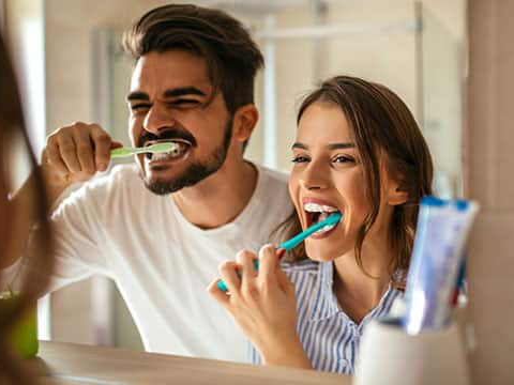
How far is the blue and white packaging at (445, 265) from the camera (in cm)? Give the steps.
Edges: (451, 198), (426, 330)
Actual size ≈ 11.0 cm
Apparent size = √((451 - 426)² + (330 - 198)²) = 134 px
Focal length ≈ 630 px
Depth = focal length × actual size / apparent size = 630 × 11.0 / 134 = 51.7 cm
